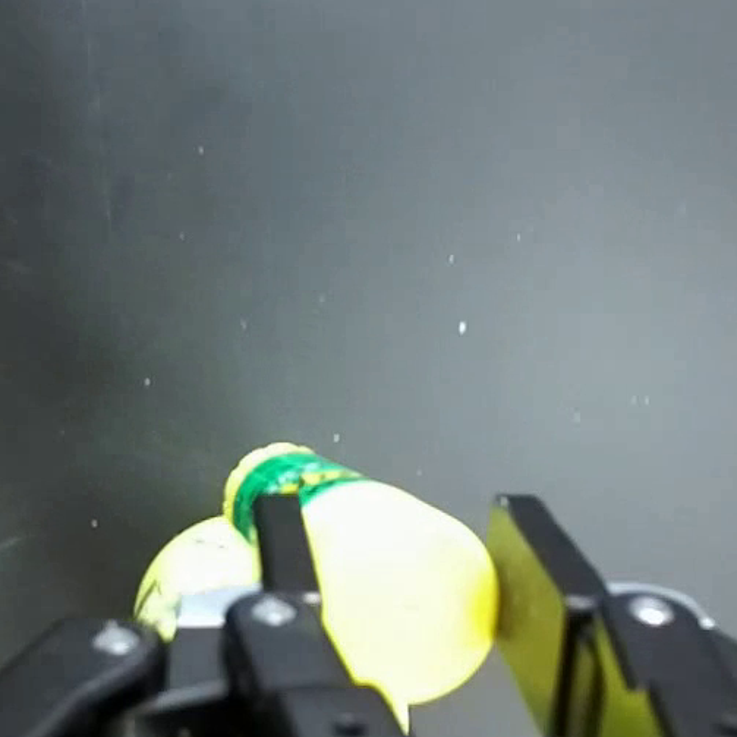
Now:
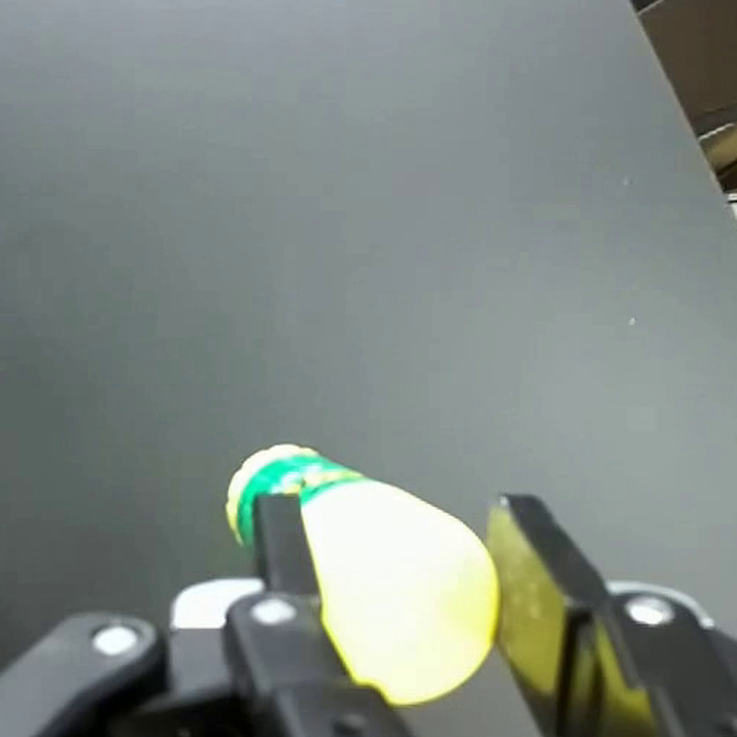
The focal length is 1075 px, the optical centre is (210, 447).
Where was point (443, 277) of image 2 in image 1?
out of view
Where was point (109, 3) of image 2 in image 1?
out of view
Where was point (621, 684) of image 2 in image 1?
on the gripper
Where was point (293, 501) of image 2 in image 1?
moved
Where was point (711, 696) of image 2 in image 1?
on the gripper
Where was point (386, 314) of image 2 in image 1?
out of view
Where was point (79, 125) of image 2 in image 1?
out of view
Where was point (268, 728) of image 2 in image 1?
on the gripper
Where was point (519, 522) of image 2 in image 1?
on the gripper
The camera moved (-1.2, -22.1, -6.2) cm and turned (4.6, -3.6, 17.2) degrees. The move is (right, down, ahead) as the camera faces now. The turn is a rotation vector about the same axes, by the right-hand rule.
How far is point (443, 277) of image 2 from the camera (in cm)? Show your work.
In image 1: out of view, so can't triangulate
Depth by eye ≈ 40.8 cm
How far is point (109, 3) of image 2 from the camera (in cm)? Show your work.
In image 1: out of view, so can't triangulate
Depth by eye ≈ 39.1 cm
